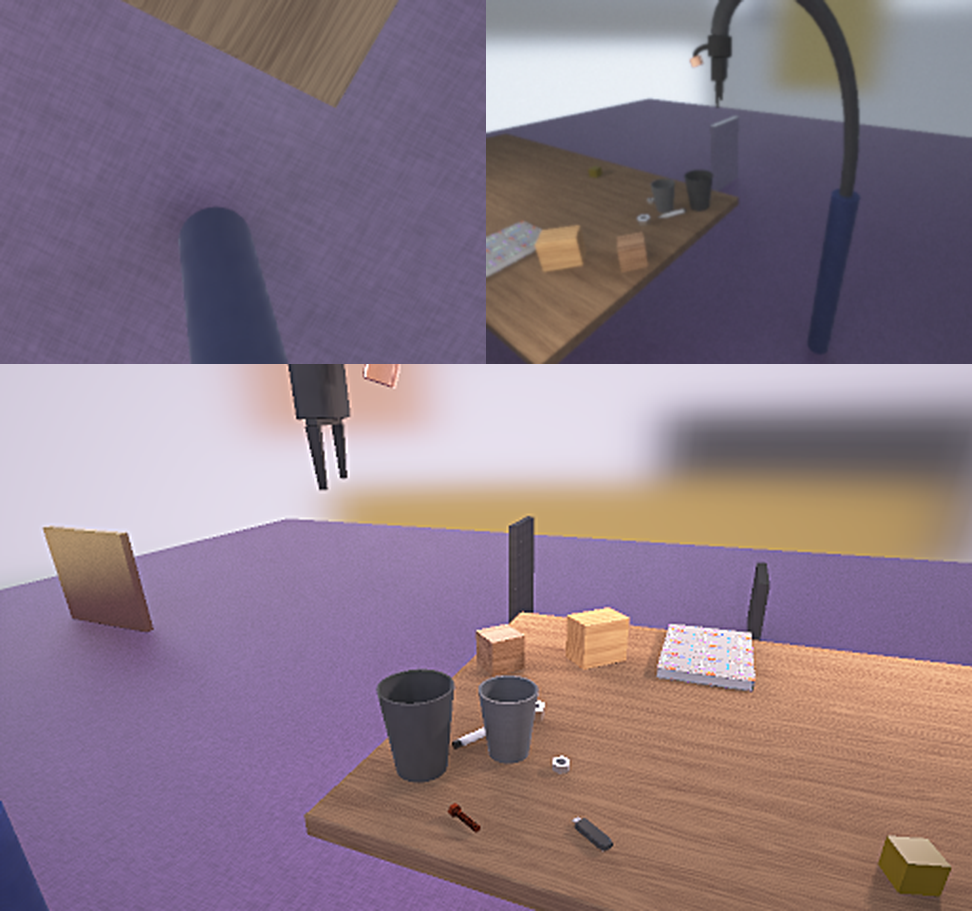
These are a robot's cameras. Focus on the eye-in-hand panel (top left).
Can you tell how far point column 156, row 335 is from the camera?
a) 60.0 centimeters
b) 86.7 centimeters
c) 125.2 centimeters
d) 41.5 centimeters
c

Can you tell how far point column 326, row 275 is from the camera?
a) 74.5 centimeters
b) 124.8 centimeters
b

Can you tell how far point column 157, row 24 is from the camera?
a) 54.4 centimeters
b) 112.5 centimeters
b

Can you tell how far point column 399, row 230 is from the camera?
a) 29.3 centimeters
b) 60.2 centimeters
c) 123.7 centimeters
c

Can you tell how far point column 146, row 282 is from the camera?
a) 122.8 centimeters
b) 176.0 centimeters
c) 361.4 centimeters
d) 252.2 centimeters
a

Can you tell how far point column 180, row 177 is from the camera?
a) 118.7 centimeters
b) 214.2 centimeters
a

